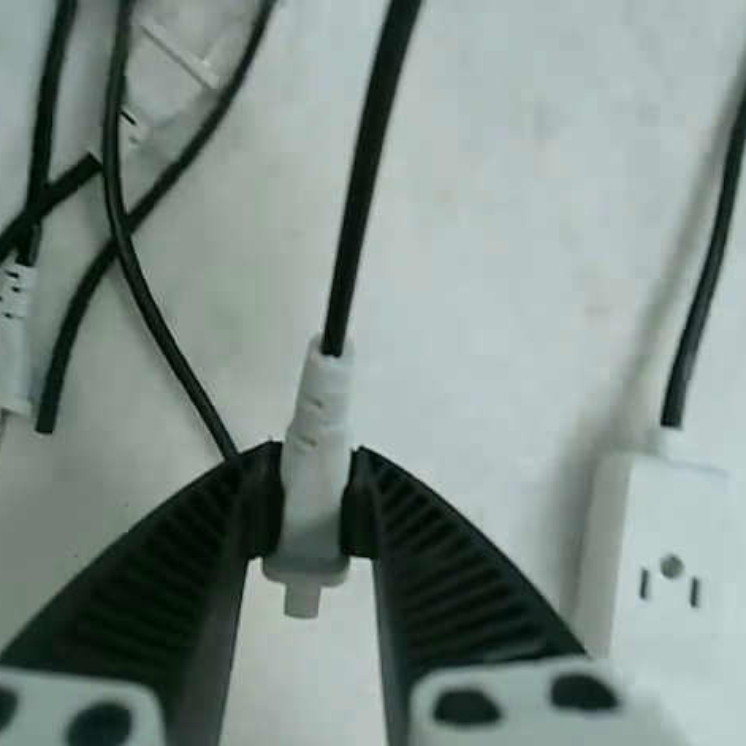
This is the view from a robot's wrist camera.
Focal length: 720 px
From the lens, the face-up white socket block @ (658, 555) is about 7.0 inches away.
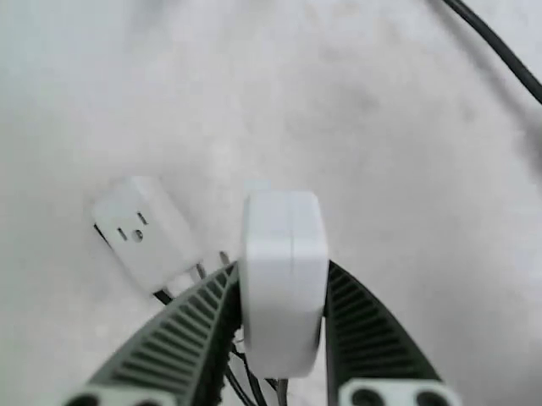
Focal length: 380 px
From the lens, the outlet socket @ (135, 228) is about 6.6 inches away.
